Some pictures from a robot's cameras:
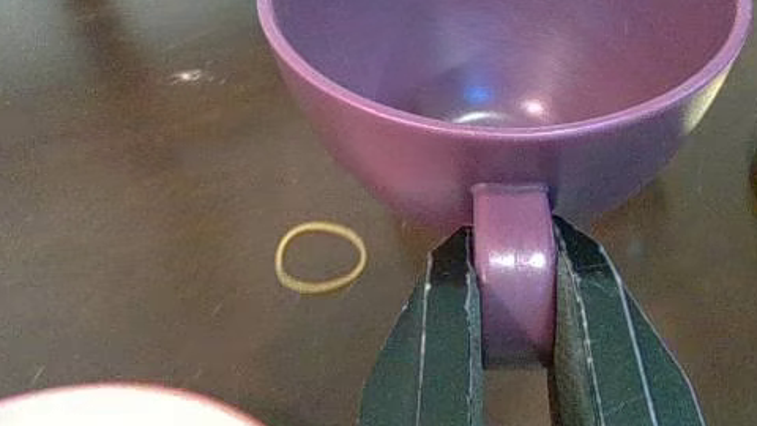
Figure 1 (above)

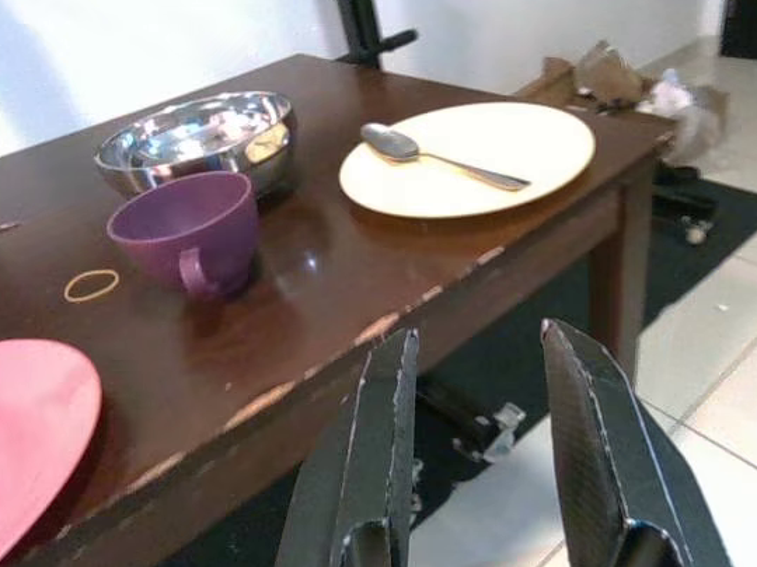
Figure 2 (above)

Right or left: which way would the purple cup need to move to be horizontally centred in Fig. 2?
right
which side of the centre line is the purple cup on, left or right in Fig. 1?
right
